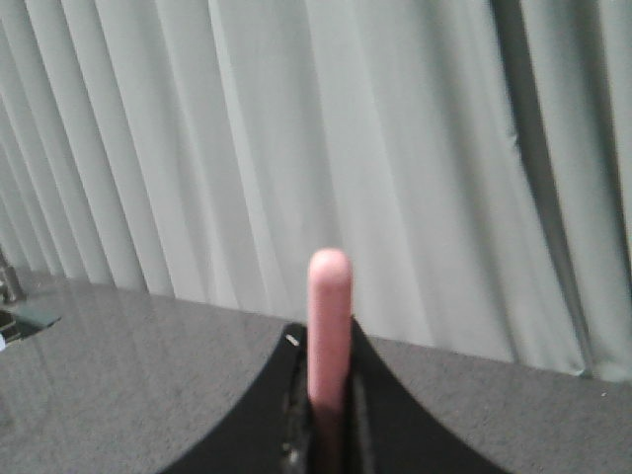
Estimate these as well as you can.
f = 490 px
Length of the straight line joining the surface at (528, 427) and the surface at (512, 242)? -> ~211 mm
Length of the straight line joining the surface at (566, 126) and the surface at (231, 102)? -> ~488 mm
Length of the straight line joining the surface at (287, 402) and the surface at (324, 23)? -> ~646 mm
Give me the difference in range between the surface at (512, 242) and the surface at (287, 402), the first being farther. -> ~522 mm
Tell which is farther away: the surface at (528, 427) or the surface at (418, 368). -> the surface at (418, 368)
From the camera, how far is the surface at (566, 126)? -> ~515 mm
